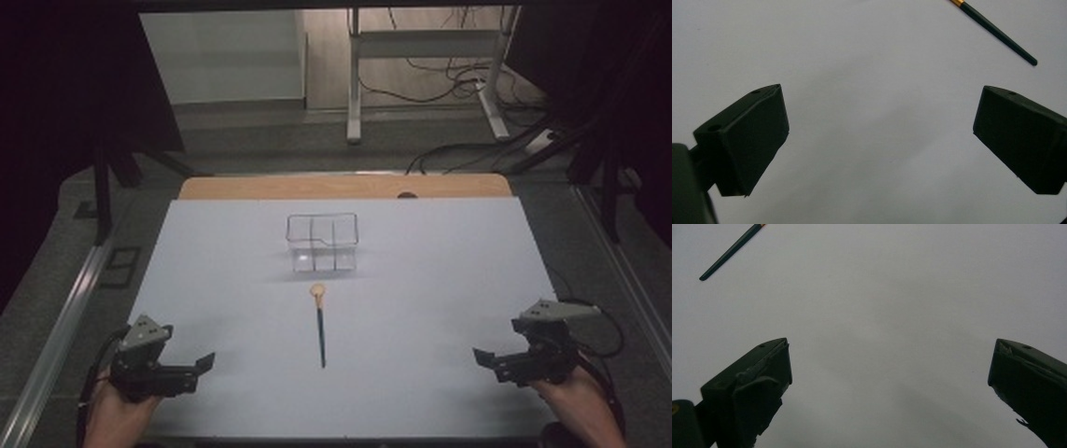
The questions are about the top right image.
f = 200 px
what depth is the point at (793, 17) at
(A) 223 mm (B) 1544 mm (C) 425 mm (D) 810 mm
(A)
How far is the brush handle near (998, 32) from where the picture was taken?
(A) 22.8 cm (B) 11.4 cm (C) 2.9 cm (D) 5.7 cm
(A)
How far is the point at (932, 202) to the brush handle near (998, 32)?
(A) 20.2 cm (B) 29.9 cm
(A)
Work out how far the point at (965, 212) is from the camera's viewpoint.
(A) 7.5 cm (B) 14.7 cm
(B)
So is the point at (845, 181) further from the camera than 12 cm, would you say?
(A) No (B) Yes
(B)
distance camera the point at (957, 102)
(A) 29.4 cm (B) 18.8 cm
(B)
